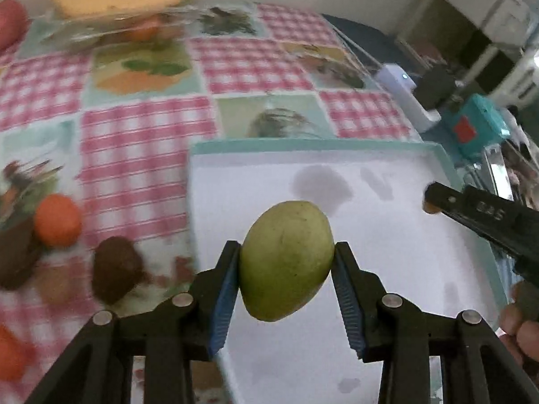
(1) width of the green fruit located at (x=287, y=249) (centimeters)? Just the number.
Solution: 3.8
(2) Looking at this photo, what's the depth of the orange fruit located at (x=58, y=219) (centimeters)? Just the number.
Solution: 12.6
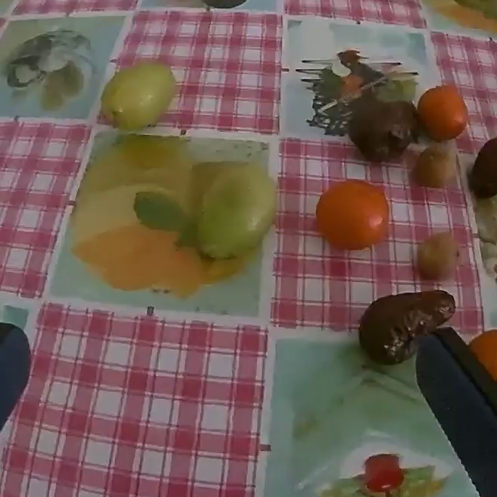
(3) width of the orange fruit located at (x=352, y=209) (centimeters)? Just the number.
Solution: 3.8
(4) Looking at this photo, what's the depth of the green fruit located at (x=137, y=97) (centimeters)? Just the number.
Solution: 27.5
